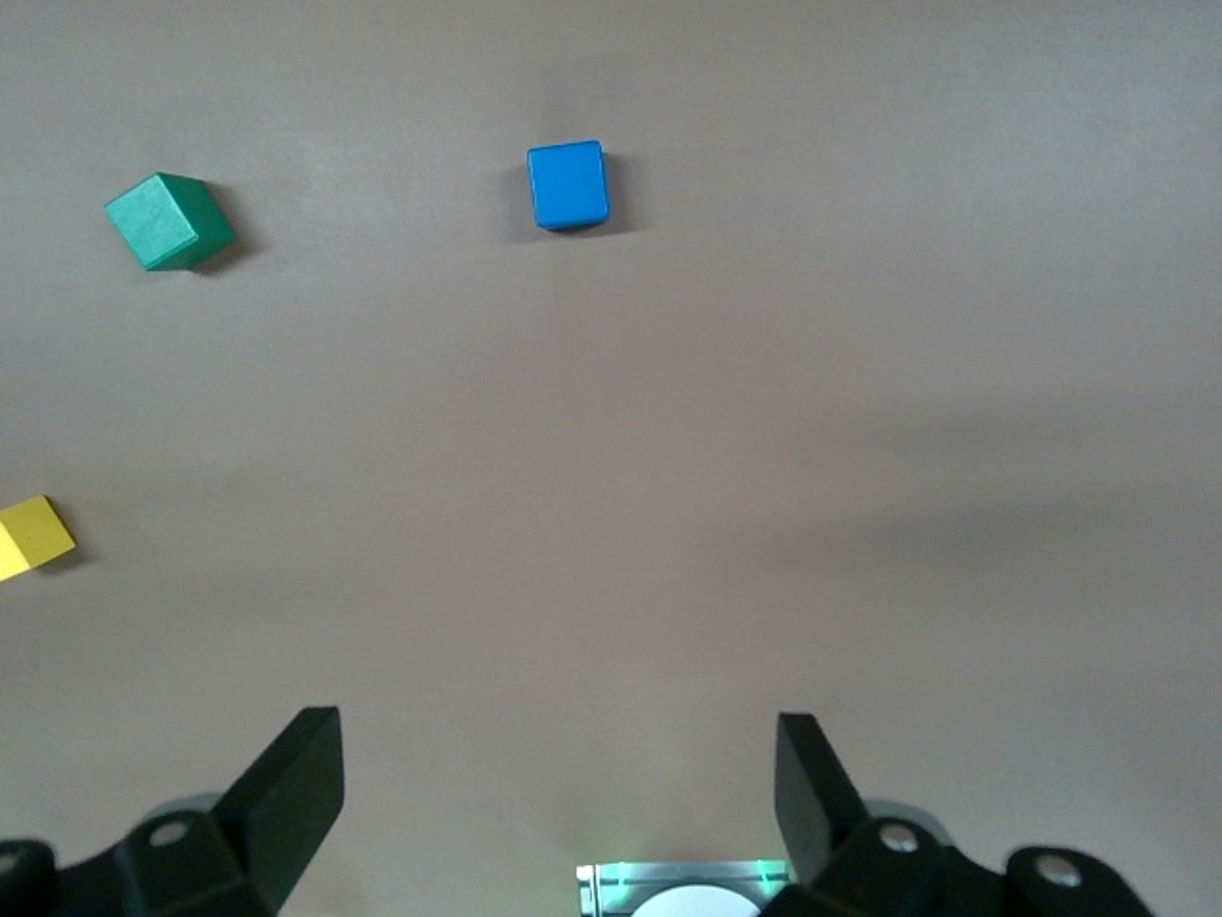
Does the blue cube at pixel (568, 184) have a width larger than 1 inch? (Y/N)
Answer:
Y.
How do the green cube at pixel (170, 220) and the yellow cube at pixel (33, 535) compare, which is closer to the camera?
Answer:
green cube
Tell me how wide the green cube at pixel (170, 220) is. (in inches) Just the number.
Answer:
2.7
How long would a straight line from the yellow cube at pixel (33, 535) to the green cube at pixel (170, 220) be in inches? Just the number.
Answer:
11.5
Could you estimate how far the blue cube at pixel (568, 184) is from the camera in inches? Just the number.
Answer:
18.9
